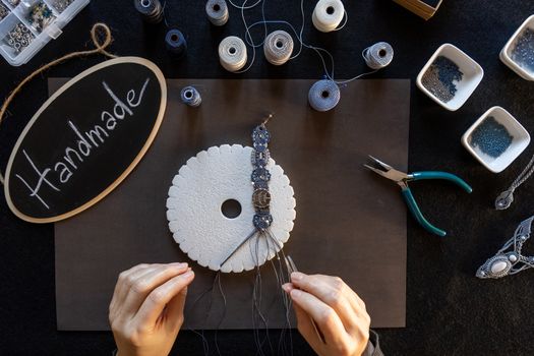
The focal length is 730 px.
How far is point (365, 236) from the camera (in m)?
0.87
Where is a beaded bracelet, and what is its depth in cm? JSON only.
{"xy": [261, 177], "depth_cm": 84.8}
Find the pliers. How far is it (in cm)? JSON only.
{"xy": [408, 193], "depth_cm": 85.7}
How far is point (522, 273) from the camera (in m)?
0.89
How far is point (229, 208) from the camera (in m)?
0.86
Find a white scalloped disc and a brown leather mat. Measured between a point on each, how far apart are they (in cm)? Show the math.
White scalloped disc: pixel (210, 218), depth: about 85.1 cm
Brown leather mat: pixel (317, 179), depth: about 86.4 cm
Offset across the image: about 13.4 cm
Depth offset = 86.4 - 85.1 = 1.3 cm
Straight-line distance = sqrt(offset across the image^2 + depth offset^2) = sqrt(13.4^2 + 1.3^2) = 13.5 cm
